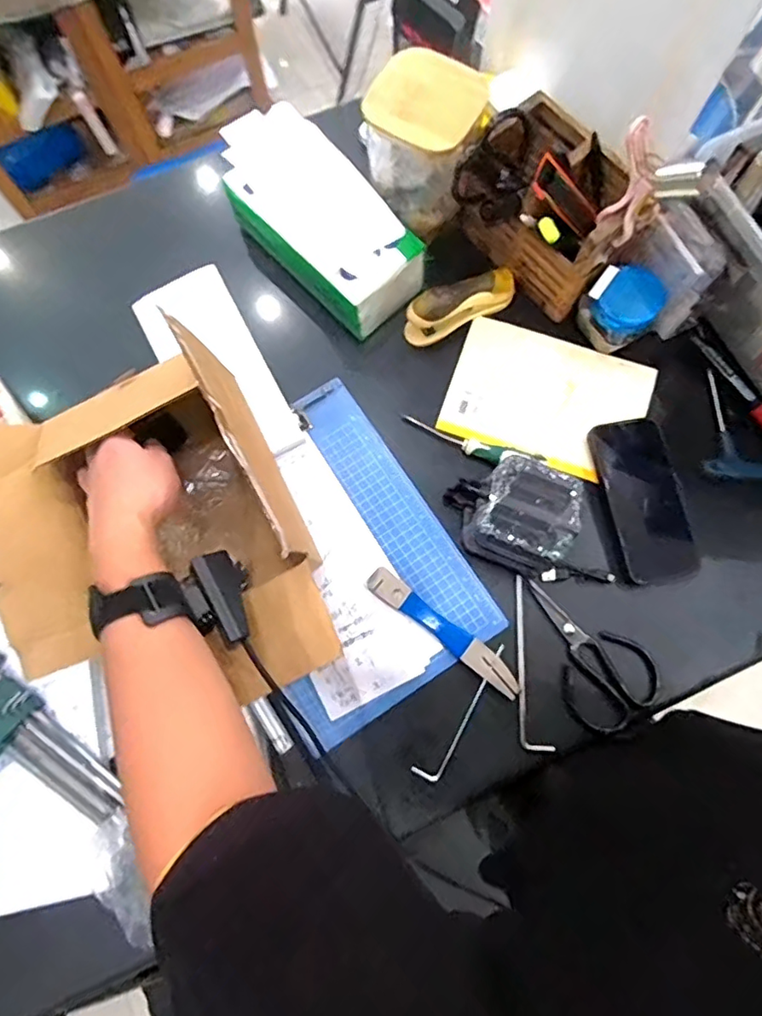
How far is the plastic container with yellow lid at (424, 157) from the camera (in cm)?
56.0
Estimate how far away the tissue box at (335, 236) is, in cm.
60.6
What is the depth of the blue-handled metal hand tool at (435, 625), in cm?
55.0
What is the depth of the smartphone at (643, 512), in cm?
57.2
